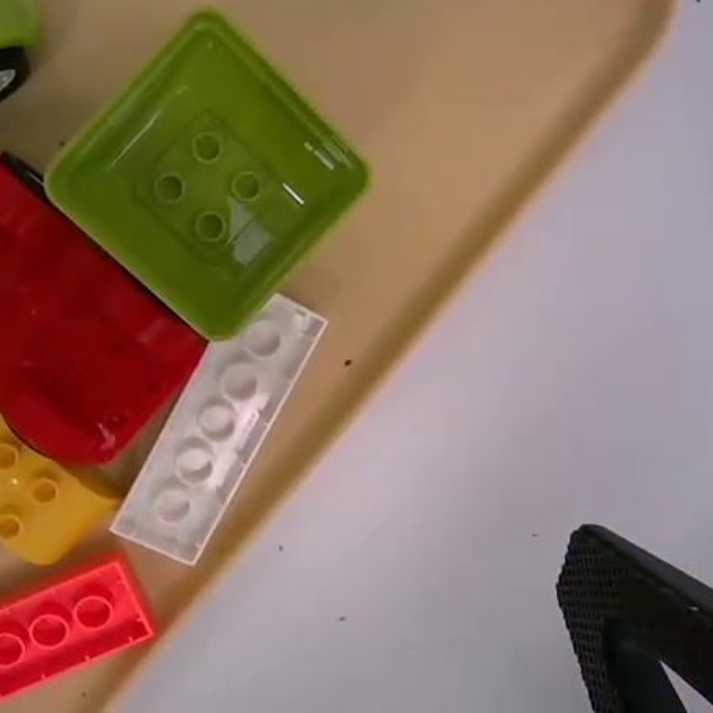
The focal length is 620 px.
If you listed the objects in the order a Hebrew reader scans a line, which comes last, the white brick at (218, 429) or the yellow brick at (10, 483)?
(A) the white brick
(B) the yellow brick
Answer:
B
A curtain drawn across the picture starting from the right side would cover which first, the red brick at (59, 628) or the white brick at (218, 429)?
(A) the white brick
(B) the red brick
Answer:
A
Suppose two grippers wait at opposite side edges of the image. Which one, right or left, has the longer reach to the yellow brick at (10, 483)?
(A) left
(B) right
Answer:
B
If objects were handed over in order from the top of the image to the bottom, which of the yellow brick at (10, 483) or the red brick at (59, 628) would be handed over first?
(A) the red brick
(B) the yellow brick
Answer:
B
Seen from the wrist camera, if the gripper carried a box over to the red brick at (59, 628), which way would the gripper move, right or left?
(A) right
(B) left
Answer:
B
